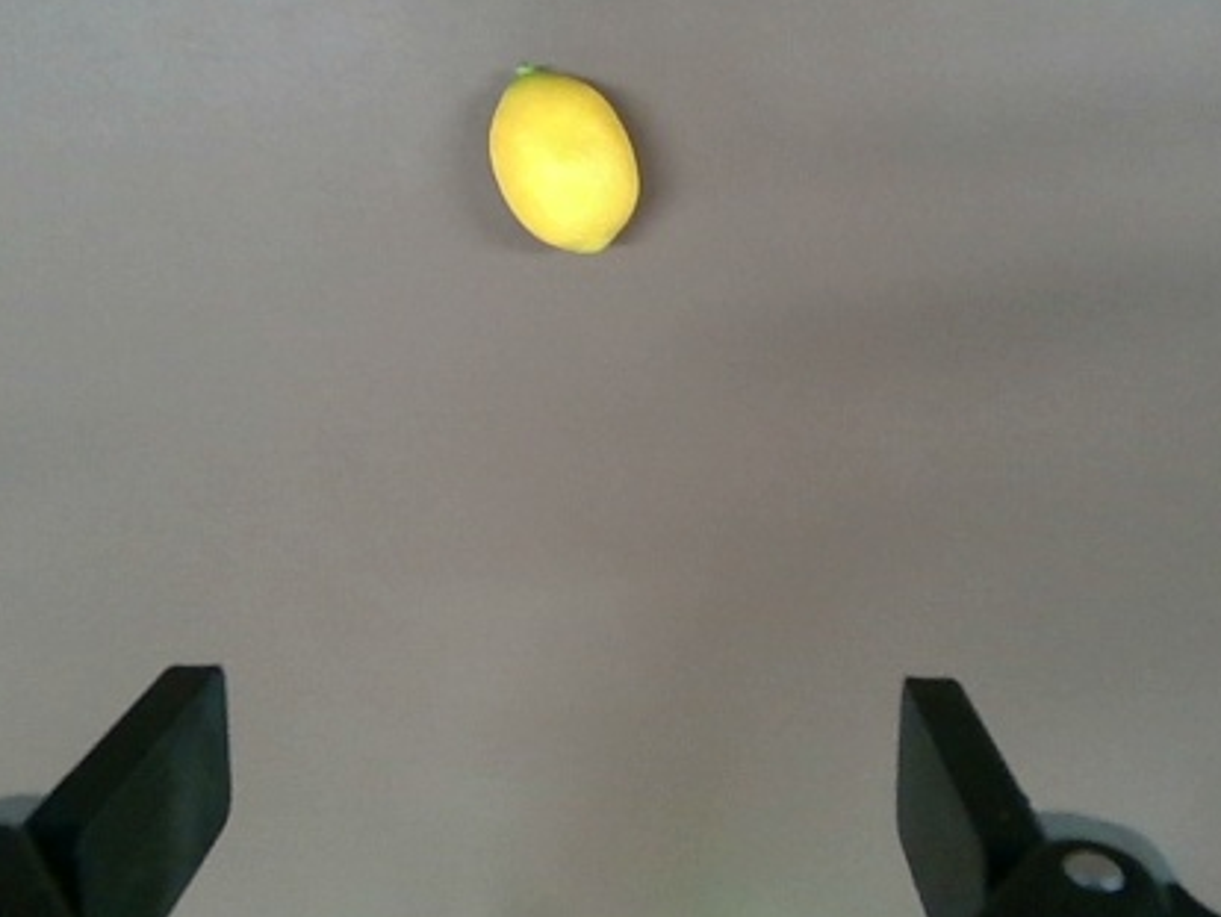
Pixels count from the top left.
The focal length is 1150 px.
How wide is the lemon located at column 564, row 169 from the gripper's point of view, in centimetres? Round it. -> 8 centimetres.
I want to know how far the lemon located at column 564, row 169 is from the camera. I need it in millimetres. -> 521 millimetres.
